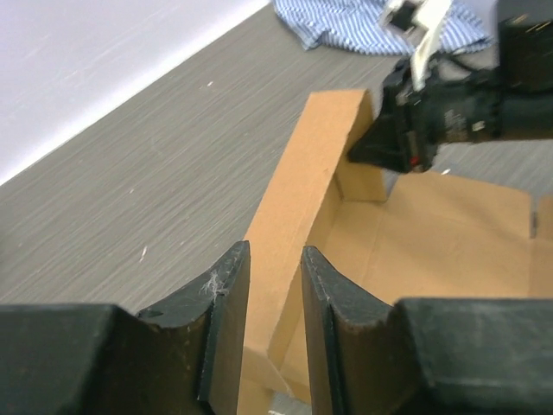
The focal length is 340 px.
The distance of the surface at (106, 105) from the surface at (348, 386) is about 753mm.
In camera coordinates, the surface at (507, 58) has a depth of 228mm.
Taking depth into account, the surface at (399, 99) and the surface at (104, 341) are 306mm apart.
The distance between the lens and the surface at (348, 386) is 61mm.
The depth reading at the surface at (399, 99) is 291mm.
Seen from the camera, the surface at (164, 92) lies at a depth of 670mm.
